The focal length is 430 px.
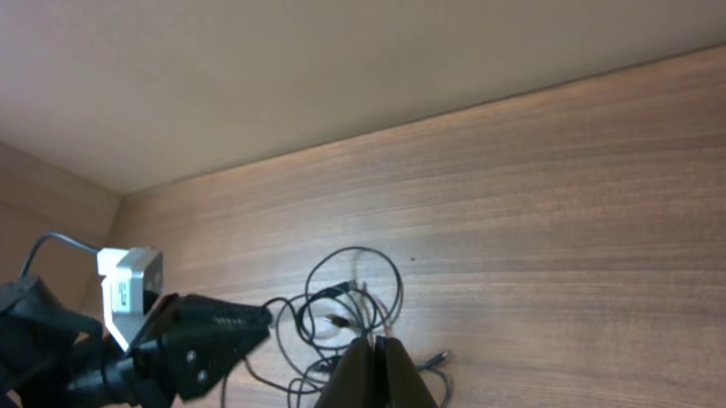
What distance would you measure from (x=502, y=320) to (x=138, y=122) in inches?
25.79

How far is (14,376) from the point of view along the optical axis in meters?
0.317

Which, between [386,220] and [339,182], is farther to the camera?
[339,182]

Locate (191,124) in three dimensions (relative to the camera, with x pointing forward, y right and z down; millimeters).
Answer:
(729, -285, -133)

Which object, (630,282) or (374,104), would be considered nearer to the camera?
(630,282)

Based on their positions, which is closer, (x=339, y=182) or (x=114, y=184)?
(x=339, y=182)

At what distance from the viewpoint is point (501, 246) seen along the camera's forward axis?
0.485 m

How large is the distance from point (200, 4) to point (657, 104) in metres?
0.515

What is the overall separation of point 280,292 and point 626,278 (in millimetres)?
448

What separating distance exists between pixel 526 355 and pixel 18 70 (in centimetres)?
78.6

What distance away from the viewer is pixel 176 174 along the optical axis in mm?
909

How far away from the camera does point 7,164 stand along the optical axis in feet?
2.890

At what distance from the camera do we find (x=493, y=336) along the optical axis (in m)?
0.452

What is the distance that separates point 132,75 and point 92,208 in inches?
19.91

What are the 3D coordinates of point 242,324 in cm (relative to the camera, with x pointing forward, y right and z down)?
(36.1, -9.9, 10.0)

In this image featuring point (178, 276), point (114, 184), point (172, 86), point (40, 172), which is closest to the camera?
point (172, 86)

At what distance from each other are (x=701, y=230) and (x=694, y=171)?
2.40 inches

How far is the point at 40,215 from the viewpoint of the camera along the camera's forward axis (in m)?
0.917

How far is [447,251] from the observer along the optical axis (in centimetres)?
52.0

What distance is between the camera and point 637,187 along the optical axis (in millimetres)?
429

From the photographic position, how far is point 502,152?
53.1 centimetres

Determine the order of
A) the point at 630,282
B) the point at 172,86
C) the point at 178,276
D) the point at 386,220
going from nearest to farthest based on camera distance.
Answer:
the point at 630,282, the point at 386,220, the point at 172,86, the point at 178,276

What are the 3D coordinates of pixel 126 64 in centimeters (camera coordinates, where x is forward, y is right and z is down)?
(60.6, -32.9, -19.4)
